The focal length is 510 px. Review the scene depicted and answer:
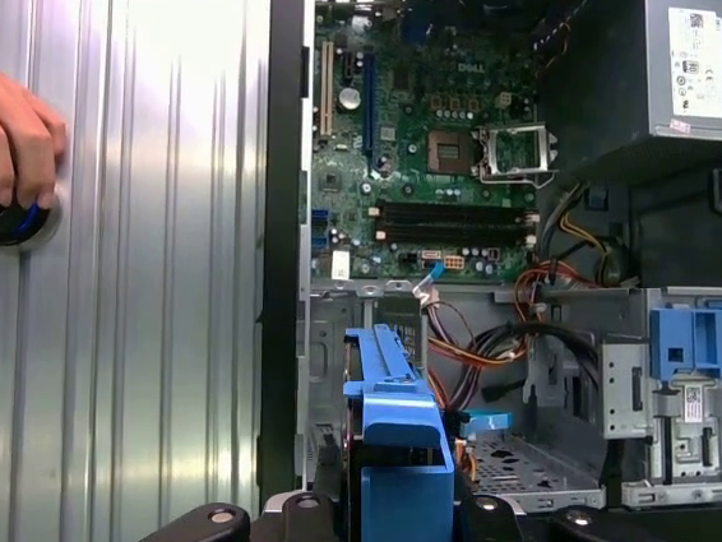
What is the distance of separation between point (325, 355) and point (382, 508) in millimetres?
349

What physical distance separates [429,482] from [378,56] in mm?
433

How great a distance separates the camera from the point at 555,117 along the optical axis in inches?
18.29

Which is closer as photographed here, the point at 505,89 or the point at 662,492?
the point at 662,492

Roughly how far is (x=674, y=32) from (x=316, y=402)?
15.68 inches

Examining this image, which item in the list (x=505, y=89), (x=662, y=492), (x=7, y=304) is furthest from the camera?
(x=505, y=89)

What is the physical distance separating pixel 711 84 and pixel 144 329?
479mm

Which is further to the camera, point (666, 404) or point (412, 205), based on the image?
point (412, 205)

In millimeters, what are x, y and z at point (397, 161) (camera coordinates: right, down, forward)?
(33, -100, 464)

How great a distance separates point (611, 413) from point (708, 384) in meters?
0.074

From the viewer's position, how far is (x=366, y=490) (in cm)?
11.2

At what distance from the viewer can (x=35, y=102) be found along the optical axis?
415 mm

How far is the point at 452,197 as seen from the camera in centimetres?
47.0

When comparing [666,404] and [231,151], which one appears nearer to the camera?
[666,404]

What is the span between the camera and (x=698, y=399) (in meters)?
0.335

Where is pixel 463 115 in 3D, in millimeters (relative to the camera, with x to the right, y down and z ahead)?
(95, -145, 470)

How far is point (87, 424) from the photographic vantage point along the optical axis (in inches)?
16.60

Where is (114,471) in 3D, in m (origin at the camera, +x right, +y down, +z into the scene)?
(-0.212, 0.172, 0.425)

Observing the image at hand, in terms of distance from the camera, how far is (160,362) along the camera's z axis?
435mm

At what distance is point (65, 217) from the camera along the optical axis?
1.412 feet

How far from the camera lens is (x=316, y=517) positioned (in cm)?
10.2

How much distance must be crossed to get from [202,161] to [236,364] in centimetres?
18.5

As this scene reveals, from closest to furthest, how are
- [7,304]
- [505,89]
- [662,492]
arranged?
[662,492]
[7,304]
[505,89]
